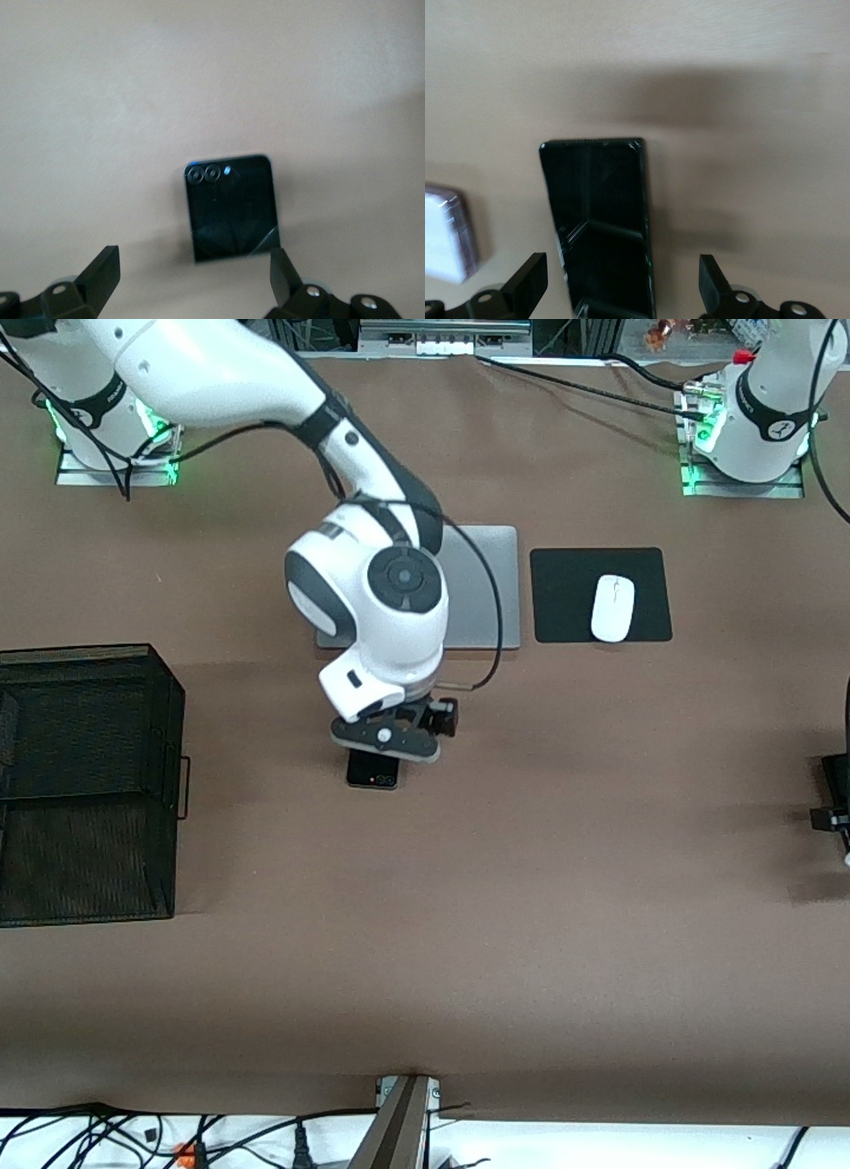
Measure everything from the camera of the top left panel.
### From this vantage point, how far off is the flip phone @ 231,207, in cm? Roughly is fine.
22cm

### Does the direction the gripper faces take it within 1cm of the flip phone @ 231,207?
no

